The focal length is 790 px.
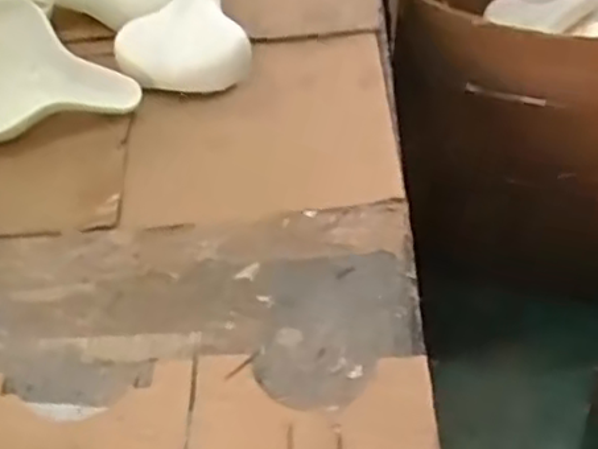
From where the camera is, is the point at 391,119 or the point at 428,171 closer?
the point at 391,119

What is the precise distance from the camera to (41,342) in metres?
0.868

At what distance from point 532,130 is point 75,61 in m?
0.797

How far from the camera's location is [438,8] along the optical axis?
137.3cm

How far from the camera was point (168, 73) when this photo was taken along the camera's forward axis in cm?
118.1

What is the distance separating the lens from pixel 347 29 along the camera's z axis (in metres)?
1.257

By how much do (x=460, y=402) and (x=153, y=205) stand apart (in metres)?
0.878

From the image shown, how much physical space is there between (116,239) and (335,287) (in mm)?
293

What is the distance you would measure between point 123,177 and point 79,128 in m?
0.119

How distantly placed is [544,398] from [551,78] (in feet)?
2.141

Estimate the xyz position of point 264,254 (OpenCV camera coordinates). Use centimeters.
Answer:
(-4.1, 3.6, 95.0)

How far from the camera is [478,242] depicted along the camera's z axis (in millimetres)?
1691

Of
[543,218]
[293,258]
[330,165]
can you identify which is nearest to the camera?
[293,258]

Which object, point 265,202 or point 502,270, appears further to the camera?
point 502,270

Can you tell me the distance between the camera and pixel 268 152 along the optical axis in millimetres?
1078

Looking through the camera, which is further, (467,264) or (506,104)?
(467,264)

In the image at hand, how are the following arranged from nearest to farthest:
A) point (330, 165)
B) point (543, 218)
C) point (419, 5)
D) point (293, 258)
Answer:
point (293, 258) < point (330, 165) < point (419, 5) < point (543, 218)

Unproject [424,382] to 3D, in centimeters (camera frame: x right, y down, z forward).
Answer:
(12.4, 15.7, 78.1)

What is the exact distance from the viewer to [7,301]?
3.031ft

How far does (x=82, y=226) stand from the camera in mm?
1017

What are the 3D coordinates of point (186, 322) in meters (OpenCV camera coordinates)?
(-0.129, 0.113, 0.901)

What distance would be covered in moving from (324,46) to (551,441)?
914 millimetres

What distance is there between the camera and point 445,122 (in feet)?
5.002
